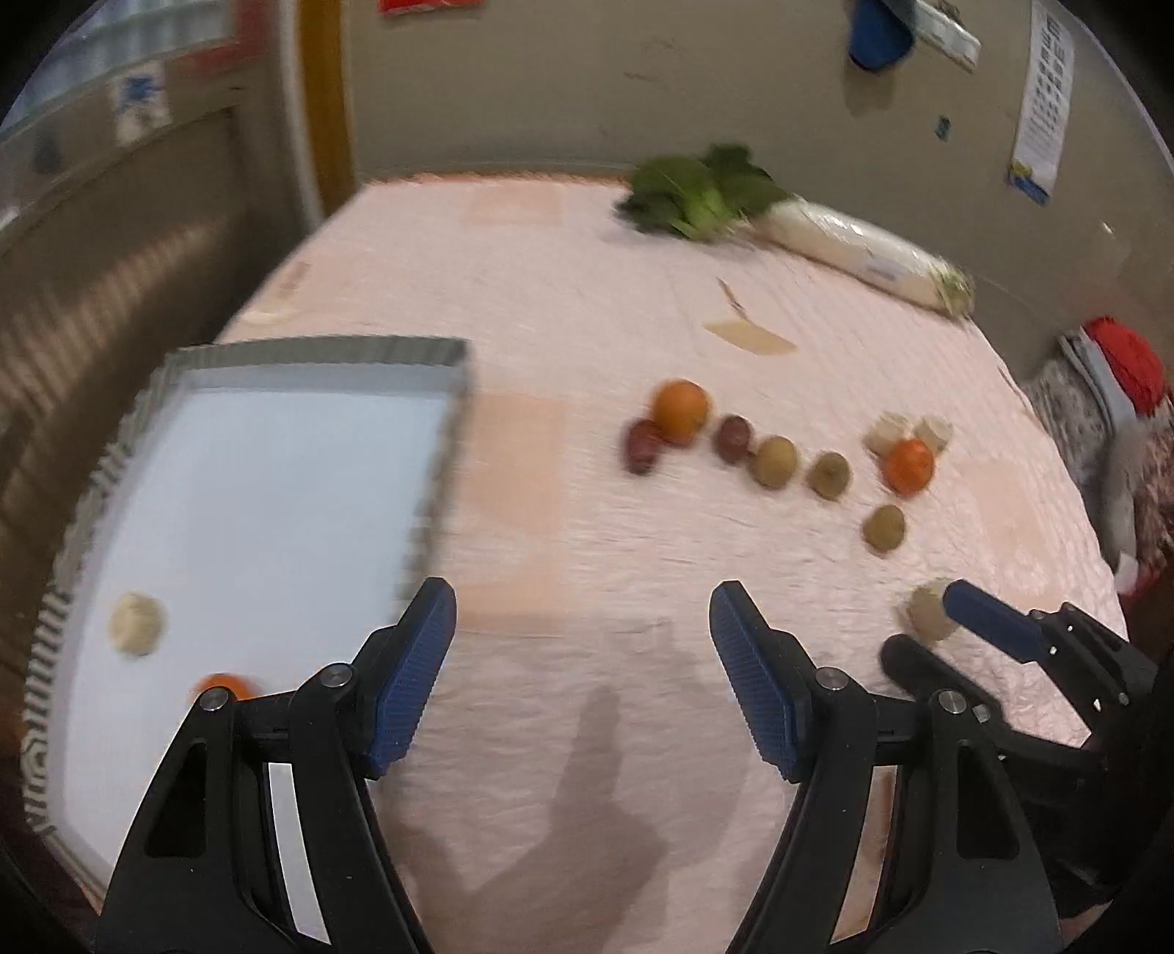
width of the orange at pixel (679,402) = 3.0 cm
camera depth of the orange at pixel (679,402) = 22.2 cm
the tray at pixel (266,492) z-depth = 19.5 cm
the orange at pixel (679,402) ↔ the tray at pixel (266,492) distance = 22.0 cm
